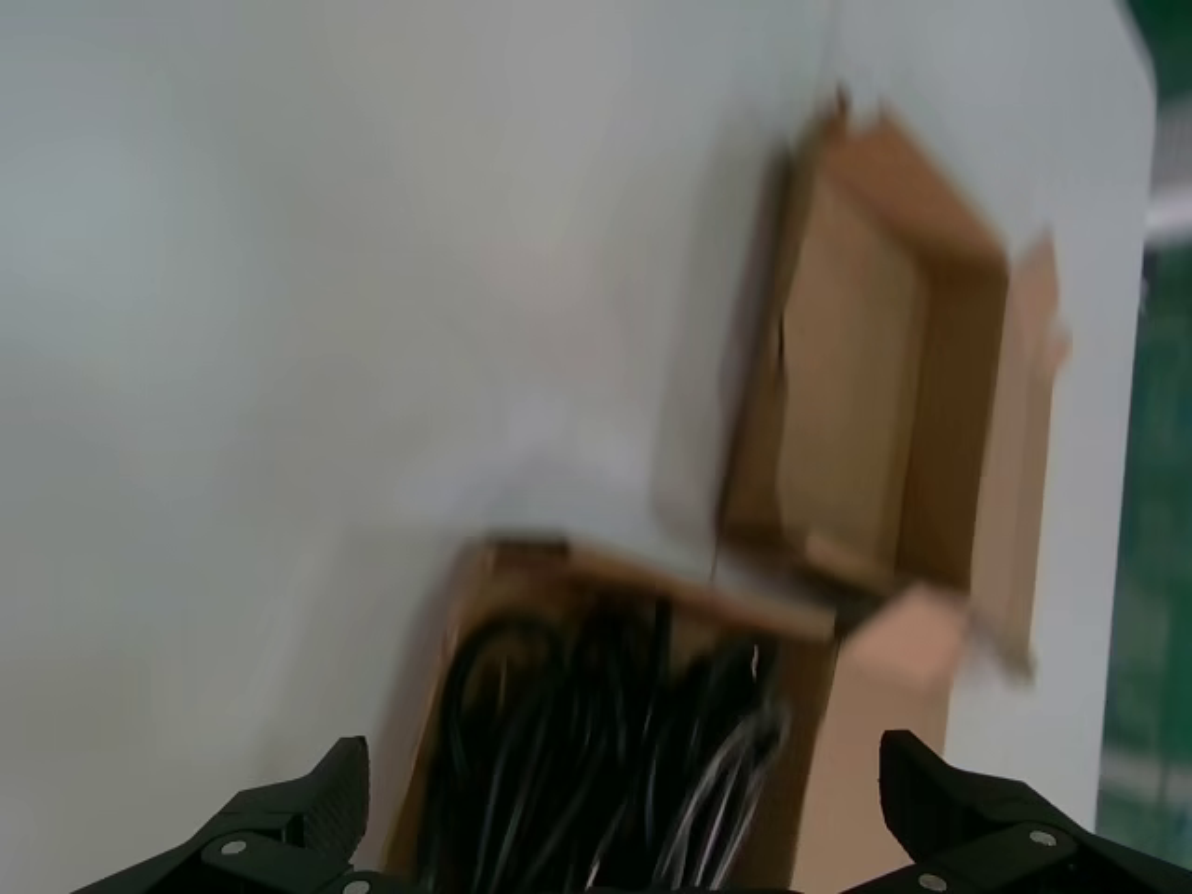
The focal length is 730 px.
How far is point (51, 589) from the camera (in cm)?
21.1
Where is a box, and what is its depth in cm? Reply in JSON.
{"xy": [887, 460], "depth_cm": 46.8}
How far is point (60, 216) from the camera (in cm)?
21.6
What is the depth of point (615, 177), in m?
0.348
